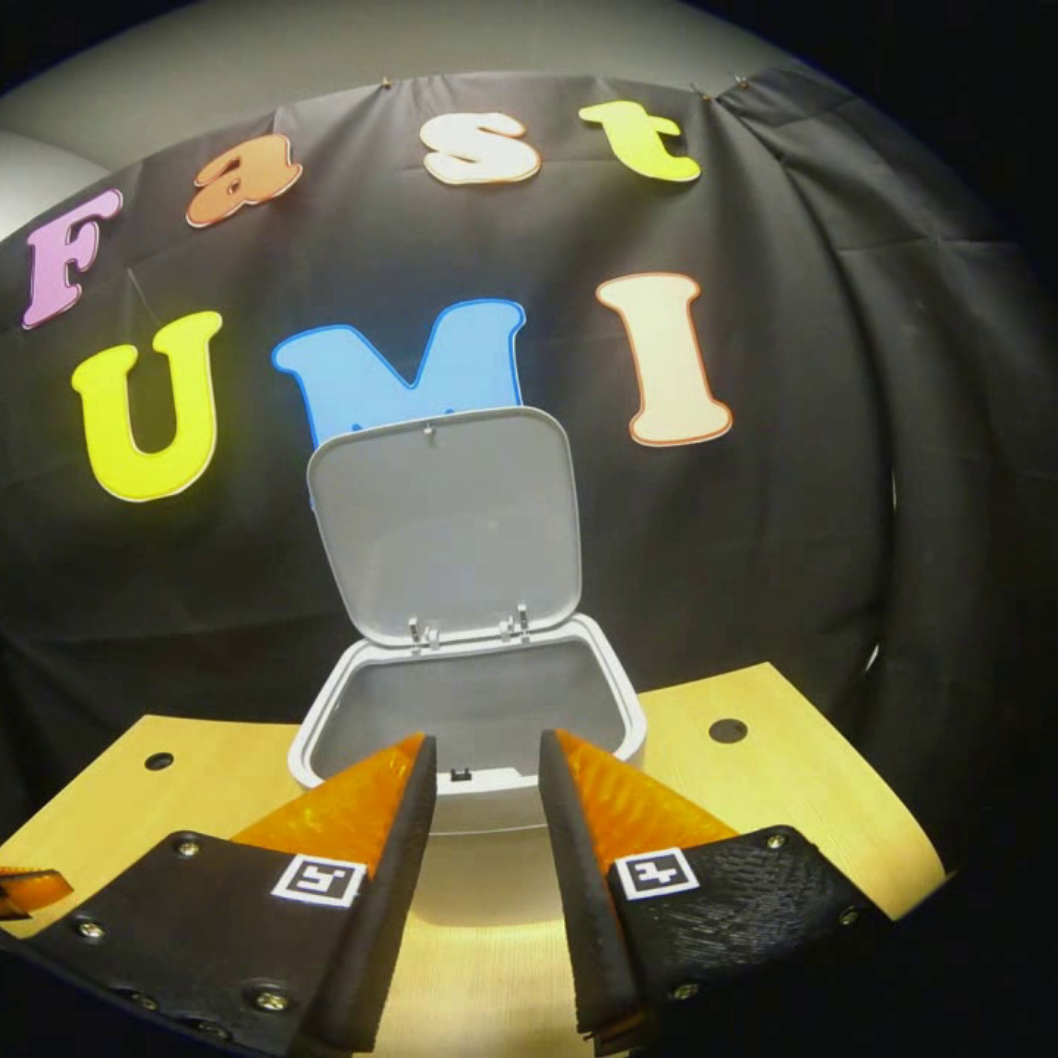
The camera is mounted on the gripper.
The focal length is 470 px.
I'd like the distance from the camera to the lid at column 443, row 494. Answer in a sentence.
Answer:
The camera is separated from the lid at column 443, row 494 by 33.4 cm.
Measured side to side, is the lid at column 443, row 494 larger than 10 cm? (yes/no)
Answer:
yes
